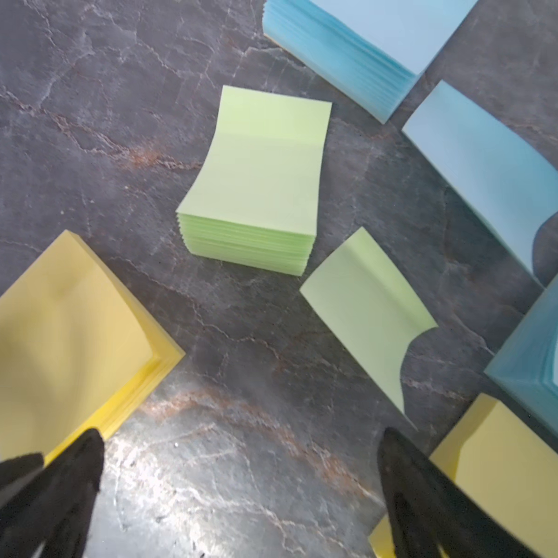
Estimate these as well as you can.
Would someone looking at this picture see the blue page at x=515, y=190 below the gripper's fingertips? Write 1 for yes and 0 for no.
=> 0
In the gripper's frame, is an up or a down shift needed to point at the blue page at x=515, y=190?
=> up
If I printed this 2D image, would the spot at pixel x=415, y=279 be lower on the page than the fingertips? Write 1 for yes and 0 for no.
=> 0
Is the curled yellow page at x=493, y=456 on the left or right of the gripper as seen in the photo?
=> right
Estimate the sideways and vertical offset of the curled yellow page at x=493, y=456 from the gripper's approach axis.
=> right: 10.0 cm / down: 2.7 cm
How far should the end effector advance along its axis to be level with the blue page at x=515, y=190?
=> about 7.7 cm
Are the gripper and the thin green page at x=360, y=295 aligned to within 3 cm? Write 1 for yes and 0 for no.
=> 0
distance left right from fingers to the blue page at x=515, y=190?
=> right: 12.2 cm
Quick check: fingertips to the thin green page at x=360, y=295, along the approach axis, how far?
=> about 6.1 cm
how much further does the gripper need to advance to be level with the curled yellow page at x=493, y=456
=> about 1.7 cm
